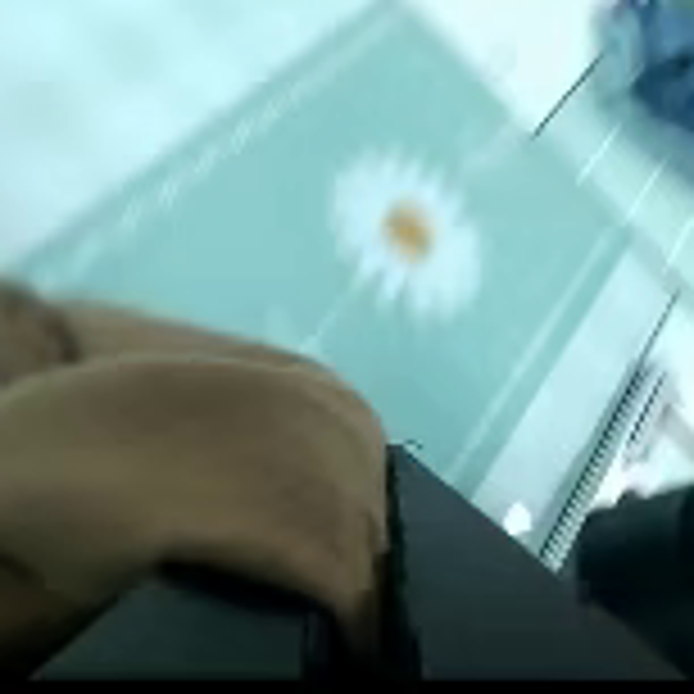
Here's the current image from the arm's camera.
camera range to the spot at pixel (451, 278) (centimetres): 66.4
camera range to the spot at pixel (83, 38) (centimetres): 57.9
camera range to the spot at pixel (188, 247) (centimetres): 55.9
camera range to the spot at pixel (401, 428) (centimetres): 59.3
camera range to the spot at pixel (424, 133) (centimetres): 70.7
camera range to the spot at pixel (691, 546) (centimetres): 51.9
